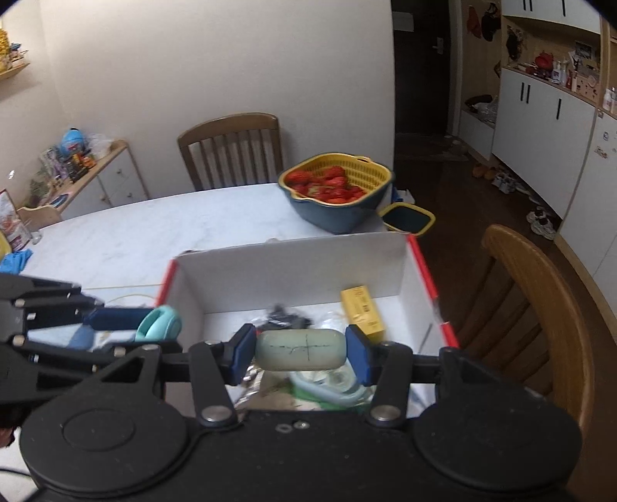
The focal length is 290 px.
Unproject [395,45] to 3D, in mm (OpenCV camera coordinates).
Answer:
(875, -2058, 2024)

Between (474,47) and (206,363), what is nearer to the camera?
(206,363)

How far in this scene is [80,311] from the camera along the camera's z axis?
0.148 meters

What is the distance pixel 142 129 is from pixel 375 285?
1341 mm

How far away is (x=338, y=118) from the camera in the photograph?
3.814 feet

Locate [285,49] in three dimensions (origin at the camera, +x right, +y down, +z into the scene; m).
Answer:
(-0.072, -0.878, 0.938)

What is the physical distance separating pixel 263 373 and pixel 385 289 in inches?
7.58

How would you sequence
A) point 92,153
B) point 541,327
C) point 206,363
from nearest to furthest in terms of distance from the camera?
point 206,363 → point 541,327 → point 92,153

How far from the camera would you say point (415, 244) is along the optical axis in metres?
0.289

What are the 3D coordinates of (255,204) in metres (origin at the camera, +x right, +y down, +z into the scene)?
(-0.100, -0.123, 0.585)

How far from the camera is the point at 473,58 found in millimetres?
1888

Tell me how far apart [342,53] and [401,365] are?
1.262 metres

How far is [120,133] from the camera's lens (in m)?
1.114

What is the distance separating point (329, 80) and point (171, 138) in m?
0.775

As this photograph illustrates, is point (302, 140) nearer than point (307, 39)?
No

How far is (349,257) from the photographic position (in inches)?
12.94

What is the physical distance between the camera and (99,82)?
2.964ft

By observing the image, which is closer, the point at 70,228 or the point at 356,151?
the point at 70,228

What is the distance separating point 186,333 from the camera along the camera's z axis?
0.322m

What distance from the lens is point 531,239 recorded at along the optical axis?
144.5 cm

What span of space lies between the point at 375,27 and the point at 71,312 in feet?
4.313

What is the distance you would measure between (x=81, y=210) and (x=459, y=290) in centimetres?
172.6

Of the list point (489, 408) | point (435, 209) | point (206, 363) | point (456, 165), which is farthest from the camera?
point (456, 165)
